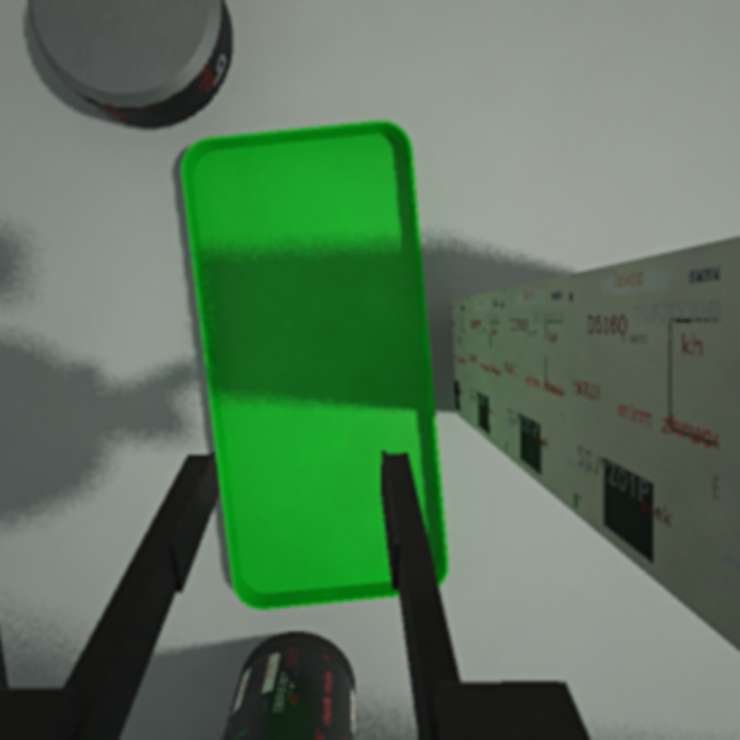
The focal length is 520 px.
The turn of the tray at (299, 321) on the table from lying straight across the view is 84 degrees.
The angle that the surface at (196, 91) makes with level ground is 89 degrees.
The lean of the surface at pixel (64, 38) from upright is 90 degrees.
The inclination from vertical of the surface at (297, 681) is 0 degrees.
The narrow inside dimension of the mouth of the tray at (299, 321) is 10.9 centimeters.
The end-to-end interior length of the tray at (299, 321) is 23.5 centimeters.
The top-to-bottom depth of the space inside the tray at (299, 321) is 1.4 centimeters.
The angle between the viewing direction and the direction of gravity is 5 degrees.
